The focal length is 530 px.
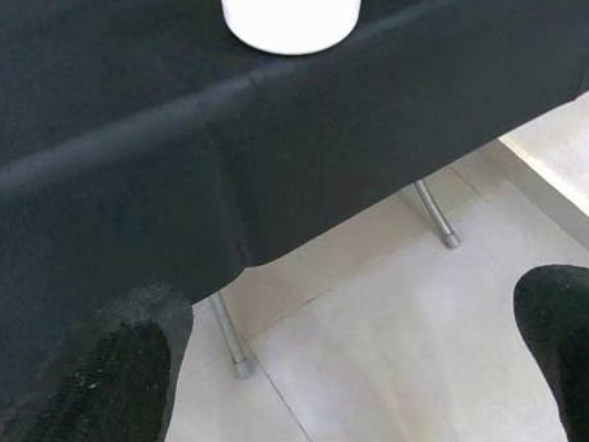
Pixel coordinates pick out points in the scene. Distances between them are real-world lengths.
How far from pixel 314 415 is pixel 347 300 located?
20.9 centimetres

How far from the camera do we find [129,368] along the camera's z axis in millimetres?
74

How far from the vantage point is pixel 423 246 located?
0.994 meters

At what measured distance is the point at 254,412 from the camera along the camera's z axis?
0.830 m

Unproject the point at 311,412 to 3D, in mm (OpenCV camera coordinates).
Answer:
(27, 305, 825)

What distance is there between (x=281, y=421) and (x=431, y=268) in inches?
15.14

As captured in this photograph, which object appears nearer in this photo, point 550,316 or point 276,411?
point 550,316

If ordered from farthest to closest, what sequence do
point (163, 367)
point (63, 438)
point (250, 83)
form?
point (250, 83) → point (163, 367) → point (63, 438)

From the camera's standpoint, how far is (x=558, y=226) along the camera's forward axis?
1.005 metres

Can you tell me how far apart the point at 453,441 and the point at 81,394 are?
33.00 inches

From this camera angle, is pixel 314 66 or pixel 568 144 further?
pixel 568 144

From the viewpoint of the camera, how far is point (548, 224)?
102.2cm

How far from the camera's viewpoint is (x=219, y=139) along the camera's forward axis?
20.4 centimetres

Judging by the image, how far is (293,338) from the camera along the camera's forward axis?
899 millimetres

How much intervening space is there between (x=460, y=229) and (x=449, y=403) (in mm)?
348

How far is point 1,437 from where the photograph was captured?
0.193ft

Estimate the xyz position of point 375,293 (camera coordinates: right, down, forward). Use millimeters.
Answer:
(145, 131, 941)

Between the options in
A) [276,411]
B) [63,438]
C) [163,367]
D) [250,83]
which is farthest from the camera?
[276,411]

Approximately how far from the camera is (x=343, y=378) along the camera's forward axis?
85.4cm

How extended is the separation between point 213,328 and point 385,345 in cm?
29.7

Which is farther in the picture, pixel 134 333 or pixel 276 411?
pixel 276 411

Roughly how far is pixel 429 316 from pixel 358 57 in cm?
76.2

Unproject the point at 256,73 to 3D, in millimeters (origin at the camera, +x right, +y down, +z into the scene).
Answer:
(-14, -55, 201)
